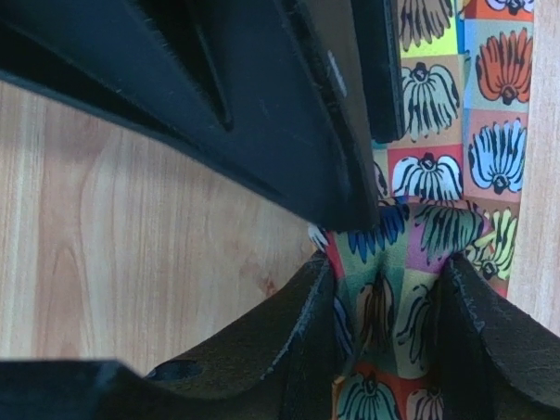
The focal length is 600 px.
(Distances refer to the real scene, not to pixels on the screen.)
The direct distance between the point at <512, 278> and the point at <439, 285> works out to 2.5 cm.
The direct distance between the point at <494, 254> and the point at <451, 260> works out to 2.5 cm.
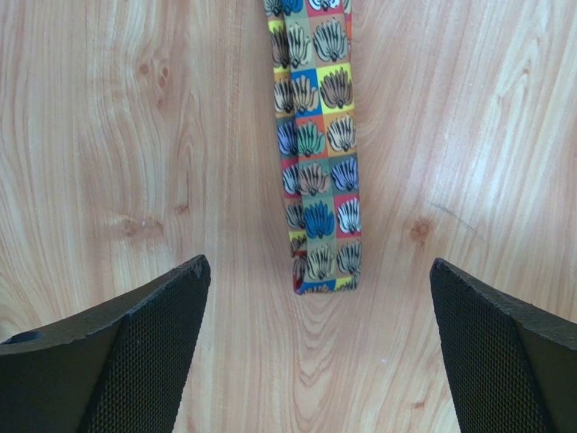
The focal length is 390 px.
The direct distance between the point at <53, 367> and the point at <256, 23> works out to 18.4 cm.
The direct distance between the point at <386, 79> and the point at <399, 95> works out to 1.1 cm.
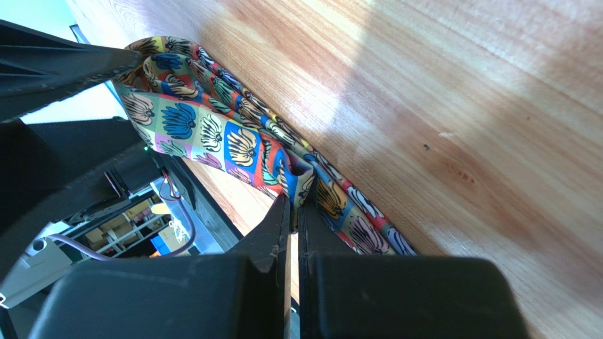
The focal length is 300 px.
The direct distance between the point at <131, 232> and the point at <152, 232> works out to 39.9 cm.
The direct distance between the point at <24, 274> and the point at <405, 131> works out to 102.4 cm.
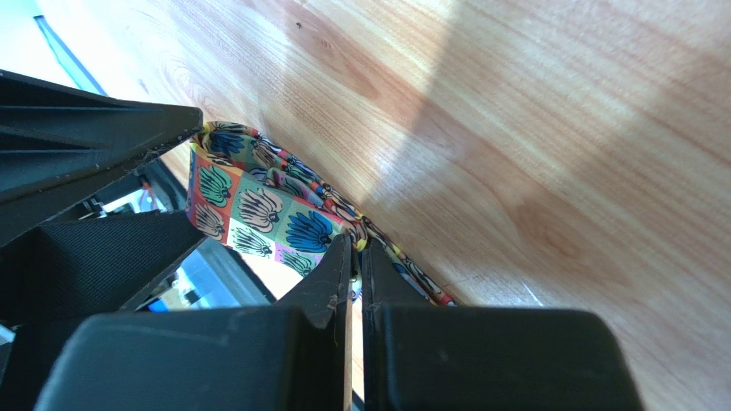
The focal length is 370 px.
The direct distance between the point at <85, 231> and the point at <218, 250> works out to 23.9 cm.
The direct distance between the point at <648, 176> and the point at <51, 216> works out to 15.2 cm.
